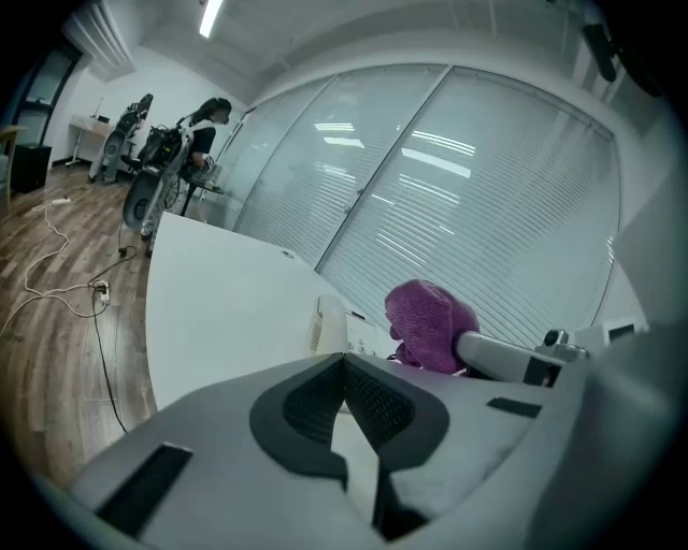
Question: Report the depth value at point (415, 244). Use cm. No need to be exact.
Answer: ~58 cm

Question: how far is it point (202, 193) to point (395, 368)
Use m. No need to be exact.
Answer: ~4.66 m

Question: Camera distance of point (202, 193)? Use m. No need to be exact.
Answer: ~2.83 m

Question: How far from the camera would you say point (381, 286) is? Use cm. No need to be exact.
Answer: ~63 cm

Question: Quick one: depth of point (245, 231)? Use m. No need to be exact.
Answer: ~1.21 m

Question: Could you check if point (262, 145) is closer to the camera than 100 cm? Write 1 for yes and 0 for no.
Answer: 0

